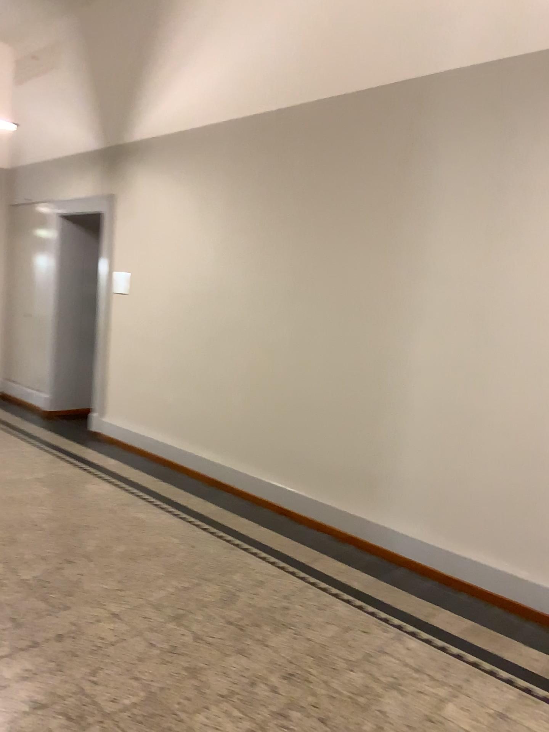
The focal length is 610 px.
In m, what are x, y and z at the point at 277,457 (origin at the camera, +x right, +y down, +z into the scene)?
(0.03, 0.77, 4.70)

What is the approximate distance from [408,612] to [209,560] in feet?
3.86

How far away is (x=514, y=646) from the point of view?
2.93m

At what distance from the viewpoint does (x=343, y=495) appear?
13.9 ft

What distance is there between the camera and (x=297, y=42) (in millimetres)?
4500

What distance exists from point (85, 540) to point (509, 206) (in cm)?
317

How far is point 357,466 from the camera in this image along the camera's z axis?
13.6 ft

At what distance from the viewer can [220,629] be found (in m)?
2.89

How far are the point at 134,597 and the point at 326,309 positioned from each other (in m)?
2.28

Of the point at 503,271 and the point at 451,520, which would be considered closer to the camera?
the point at 503,271

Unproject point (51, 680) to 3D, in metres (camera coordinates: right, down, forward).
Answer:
(-0.89, 1.29, 2.43)

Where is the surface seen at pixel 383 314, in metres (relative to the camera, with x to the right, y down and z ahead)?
(0.72, -0.28, 3.99)

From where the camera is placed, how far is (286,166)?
4.63 m

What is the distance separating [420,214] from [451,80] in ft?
2.61

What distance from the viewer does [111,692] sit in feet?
7.86

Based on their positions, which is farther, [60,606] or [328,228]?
[328,228]

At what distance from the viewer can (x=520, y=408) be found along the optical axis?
131 inches

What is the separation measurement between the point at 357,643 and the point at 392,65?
3416 mm

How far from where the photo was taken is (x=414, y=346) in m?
3.82

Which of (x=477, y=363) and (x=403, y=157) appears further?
(x=403, y=157)

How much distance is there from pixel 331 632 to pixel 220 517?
155 centimetres

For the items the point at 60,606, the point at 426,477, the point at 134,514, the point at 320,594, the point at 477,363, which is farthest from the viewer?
the point at 134,514

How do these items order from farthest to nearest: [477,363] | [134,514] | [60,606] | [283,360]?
[283,360], [134,514], [477,363], [60,606]
